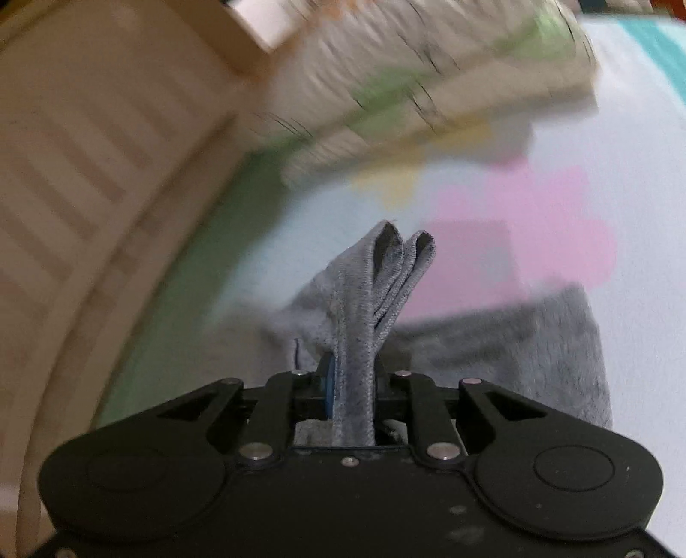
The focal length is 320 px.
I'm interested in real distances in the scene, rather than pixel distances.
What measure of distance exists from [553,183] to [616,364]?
21.2 centimetres

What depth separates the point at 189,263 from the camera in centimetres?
80.8

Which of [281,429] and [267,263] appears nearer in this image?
[281,429]

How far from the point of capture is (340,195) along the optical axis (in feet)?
1.743

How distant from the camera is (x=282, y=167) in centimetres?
63.5

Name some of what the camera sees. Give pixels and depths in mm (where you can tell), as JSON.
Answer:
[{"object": "bunched grey hem", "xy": [381, 292]}, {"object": "pants", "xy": [535, 343], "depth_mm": 216}]

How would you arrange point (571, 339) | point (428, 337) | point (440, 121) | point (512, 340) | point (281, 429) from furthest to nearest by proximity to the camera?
point (440, 121), point (428, 337), point (512, 340), point (571, 339), point (281, 429)

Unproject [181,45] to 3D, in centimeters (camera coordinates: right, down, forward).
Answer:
(-54.5, -76.5, 69.8)

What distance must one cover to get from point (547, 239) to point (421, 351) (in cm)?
16.2

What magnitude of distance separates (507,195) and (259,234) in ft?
1.596

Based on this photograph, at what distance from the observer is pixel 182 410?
7.1 cm

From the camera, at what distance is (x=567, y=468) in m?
0.044

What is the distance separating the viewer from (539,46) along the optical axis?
0.850 feet

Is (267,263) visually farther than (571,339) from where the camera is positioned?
Yes

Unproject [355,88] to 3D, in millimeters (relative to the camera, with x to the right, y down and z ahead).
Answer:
(5, -285, 401)

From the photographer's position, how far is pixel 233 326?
0.494 m

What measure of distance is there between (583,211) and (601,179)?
2.20 inches

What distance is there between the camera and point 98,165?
58.1cm
